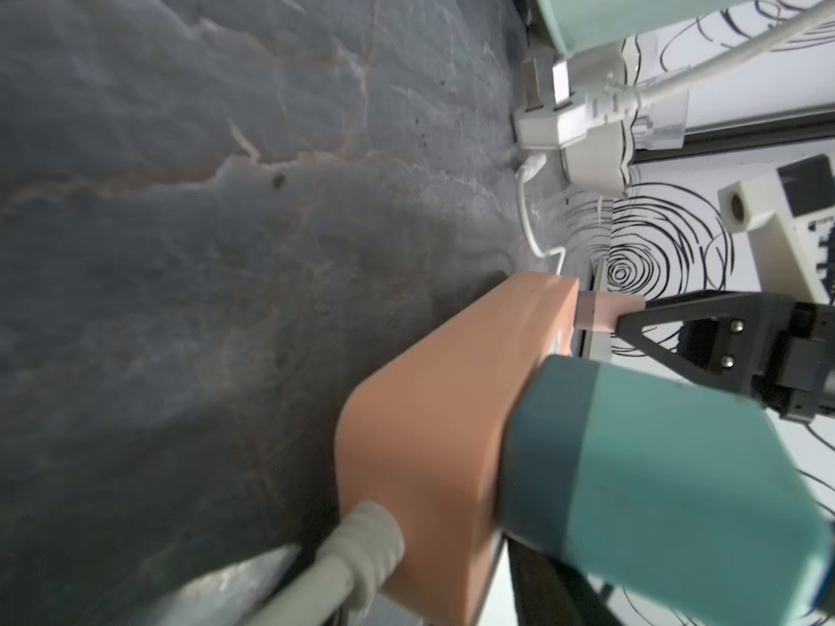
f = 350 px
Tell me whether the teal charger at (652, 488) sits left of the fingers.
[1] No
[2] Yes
1
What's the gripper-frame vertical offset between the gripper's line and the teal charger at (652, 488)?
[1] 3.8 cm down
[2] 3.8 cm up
2
